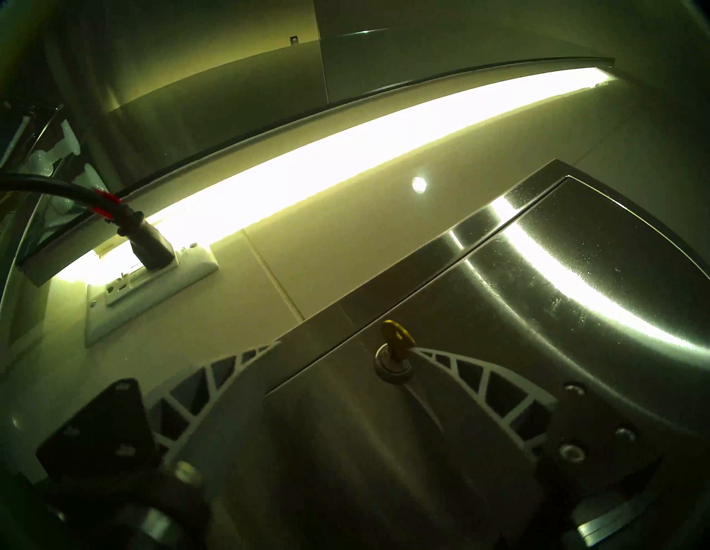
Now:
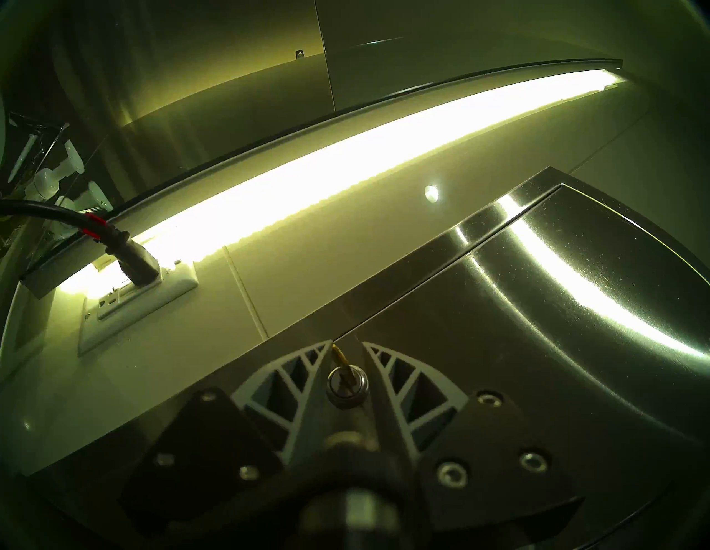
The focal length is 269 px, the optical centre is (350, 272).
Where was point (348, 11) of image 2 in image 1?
out of view
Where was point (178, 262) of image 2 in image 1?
[193, 245]
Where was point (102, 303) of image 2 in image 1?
[111, 289]
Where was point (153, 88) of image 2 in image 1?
[141, 72]
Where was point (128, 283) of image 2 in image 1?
[139, 267]
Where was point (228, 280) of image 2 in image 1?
[252, 263]
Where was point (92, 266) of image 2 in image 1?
[94, 253]
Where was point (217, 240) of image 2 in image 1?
[231, 224]
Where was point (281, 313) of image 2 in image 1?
[314, 295]
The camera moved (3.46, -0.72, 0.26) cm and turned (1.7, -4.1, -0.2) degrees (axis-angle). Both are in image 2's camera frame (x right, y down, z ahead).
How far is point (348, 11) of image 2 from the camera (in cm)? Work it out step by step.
In image 1: out of view, so can't triangulate
Estimated depth ~ 78.0 cm
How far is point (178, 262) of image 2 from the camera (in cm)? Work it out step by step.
In image 1: (193, 245)
Lens distortion: too large to triangulate
Estimated depth ~ 22.7 cm
